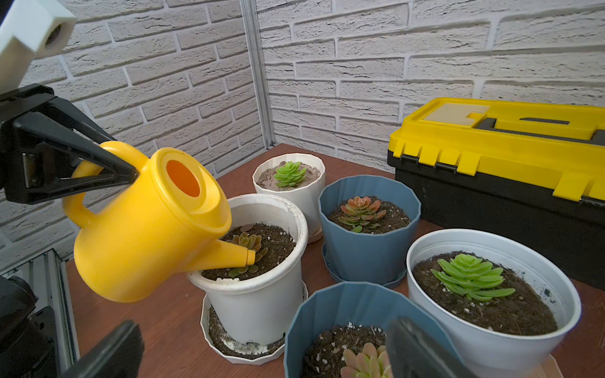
**Question:** Estimate the distance from the camera to the small brownish succulent near x=249, y=242. No need to be exact.
**Answer:** Roughly 0.35 m.

**Question:** Find a white pot and give the pixel.
**Answer:** x=260, y=303

**Question:** For this image, determine the depth of the dark soil near x=277, y=240. No need to be exact.
**Answer:** Roughly 0.38 m from the viewpoint.

**Question:** Checking: how far is the surface at x=564, y=335 from my camera right now? No need to be exact.
**Answer:** Roughly 0.23 m.

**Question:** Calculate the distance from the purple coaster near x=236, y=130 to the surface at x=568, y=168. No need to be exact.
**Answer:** I don't see the purple coaster anywhere in the frame.

**Question:** How much is the distance from the surface at x=199, y=193 to the pink-green succulent near x=369, y=375? No need to be exact.
**Answer:** Approximately 0.21 m.

